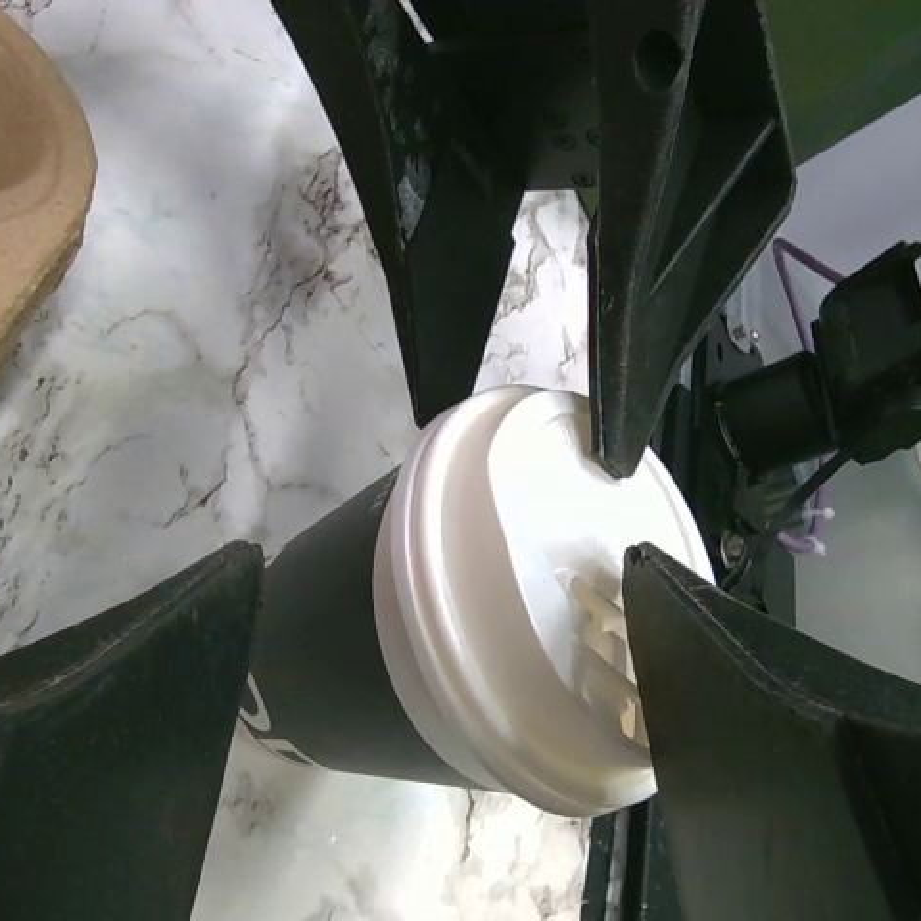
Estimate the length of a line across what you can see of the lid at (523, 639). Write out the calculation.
Actual size ≈ 8.0 cm
Edge pixels: (486, 779), (587, 403)
Apparent size = √((587 - 486)² + (779 - 403)²) = 389 px
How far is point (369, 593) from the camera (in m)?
0.151
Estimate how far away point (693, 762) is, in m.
0.105
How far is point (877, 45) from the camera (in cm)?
34.3
